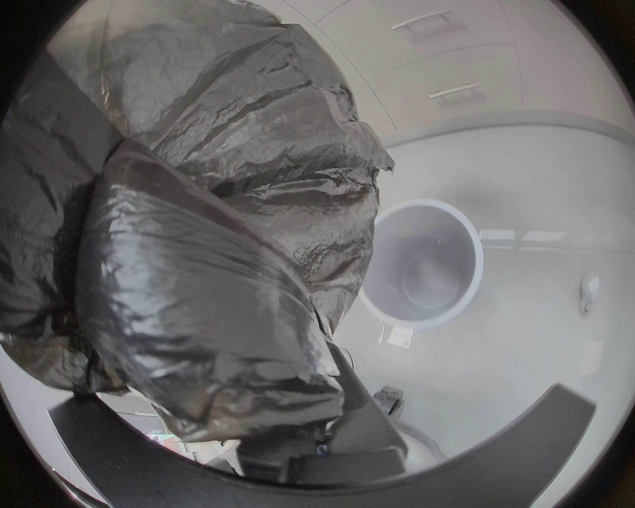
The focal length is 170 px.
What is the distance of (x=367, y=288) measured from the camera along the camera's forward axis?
329 millimetres

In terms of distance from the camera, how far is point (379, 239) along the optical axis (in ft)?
1.216
